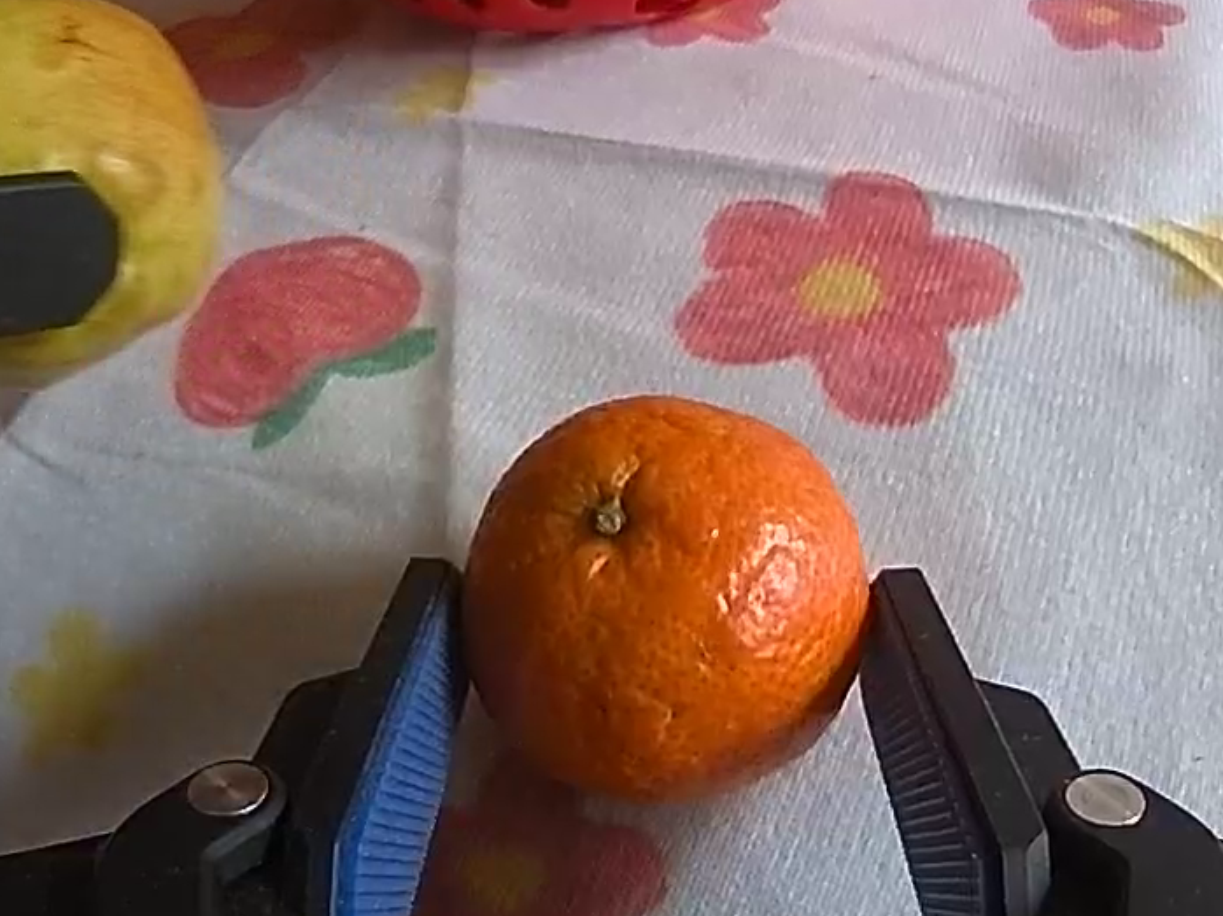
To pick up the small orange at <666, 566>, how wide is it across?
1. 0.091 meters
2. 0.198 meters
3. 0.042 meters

3

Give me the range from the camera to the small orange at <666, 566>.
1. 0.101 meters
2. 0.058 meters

1

